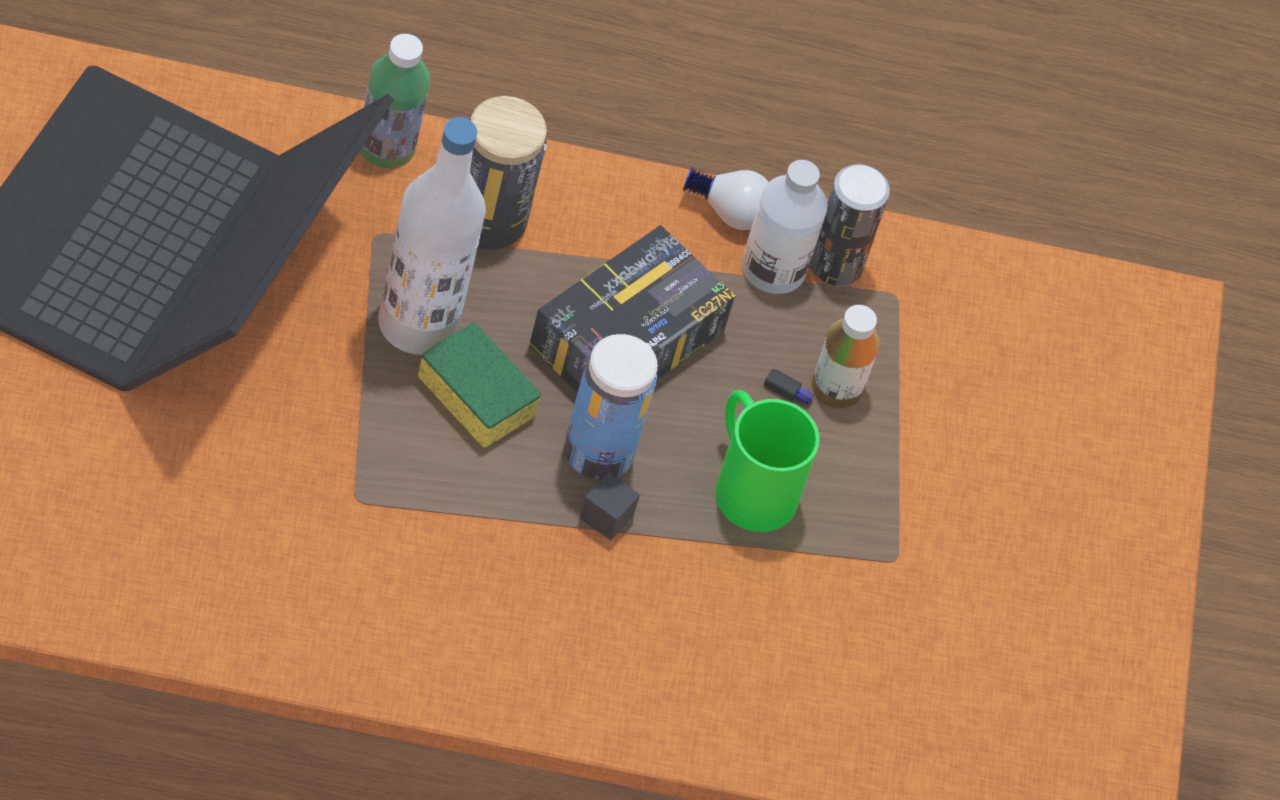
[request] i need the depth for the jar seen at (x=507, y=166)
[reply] around 4.79 meters
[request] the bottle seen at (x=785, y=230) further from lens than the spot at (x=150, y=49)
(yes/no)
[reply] no
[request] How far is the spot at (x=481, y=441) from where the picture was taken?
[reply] around 4.77 meters
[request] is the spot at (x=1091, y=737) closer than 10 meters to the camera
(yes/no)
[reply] yes
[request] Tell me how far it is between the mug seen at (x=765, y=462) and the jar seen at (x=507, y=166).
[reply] around 0.37 meters
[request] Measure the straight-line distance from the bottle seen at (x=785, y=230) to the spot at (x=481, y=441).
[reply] around 0.35 meters
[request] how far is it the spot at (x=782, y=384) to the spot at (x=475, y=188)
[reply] around 0.38 meters
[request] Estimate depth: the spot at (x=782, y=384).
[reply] around 4.86 meters
